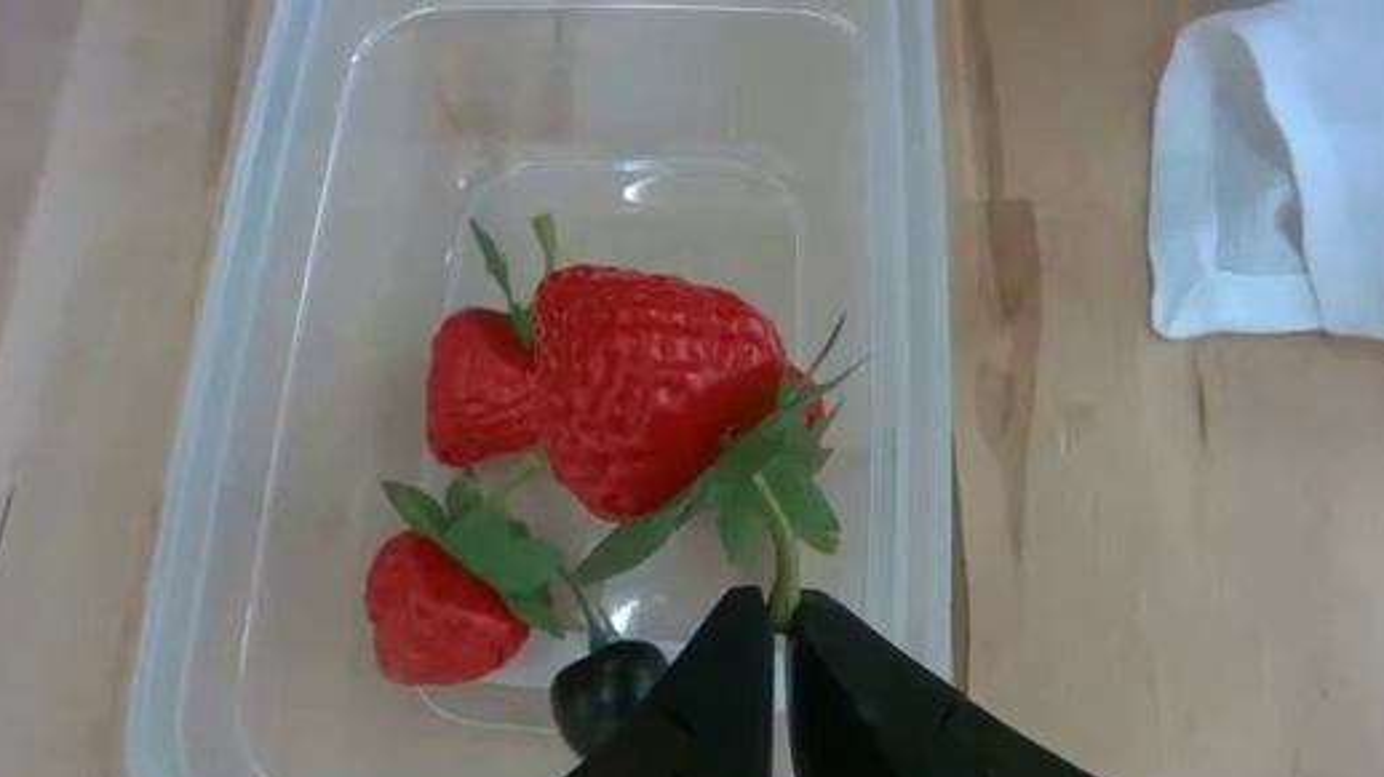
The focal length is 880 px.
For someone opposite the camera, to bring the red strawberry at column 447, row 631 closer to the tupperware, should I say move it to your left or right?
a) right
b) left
b) left
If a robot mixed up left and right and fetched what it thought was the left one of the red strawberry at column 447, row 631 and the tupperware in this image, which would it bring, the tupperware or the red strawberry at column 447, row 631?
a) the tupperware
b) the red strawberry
a) the tupperware
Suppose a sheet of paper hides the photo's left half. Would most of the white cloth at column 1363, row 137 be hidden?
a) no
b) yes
a) no
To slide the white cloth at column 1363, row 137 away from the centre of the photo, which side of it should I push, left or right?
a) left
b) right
a) left
